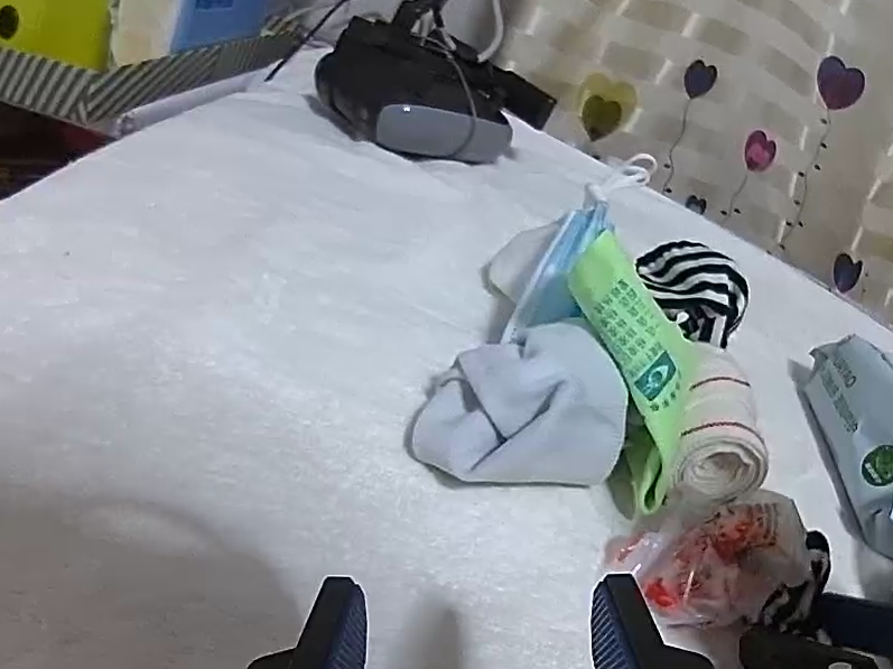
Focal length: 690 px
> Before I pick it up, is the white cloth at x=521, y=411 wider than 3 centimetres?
Yes.
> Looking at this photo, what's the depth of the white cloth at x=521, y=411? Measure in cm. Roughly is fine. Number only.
22
